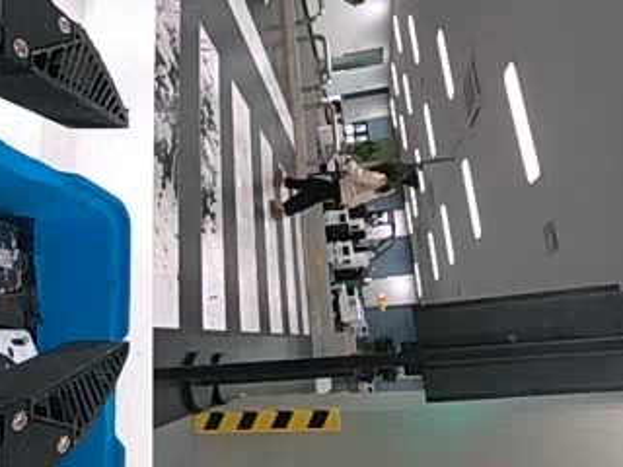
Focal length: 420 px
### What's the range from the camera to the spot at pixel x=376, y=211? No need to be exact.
818 centimetres

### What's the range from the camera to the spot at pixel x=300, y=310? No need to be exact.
570 centimetres

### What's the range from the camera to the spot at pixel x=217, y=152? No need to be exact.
315 centimetres

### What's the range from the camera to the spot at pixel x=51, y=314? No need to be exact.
34 centimetres

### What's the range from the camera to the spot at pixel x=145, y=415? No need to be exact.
49 centimetres

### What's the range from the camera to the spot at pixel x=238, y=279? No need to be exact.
329 centimetres

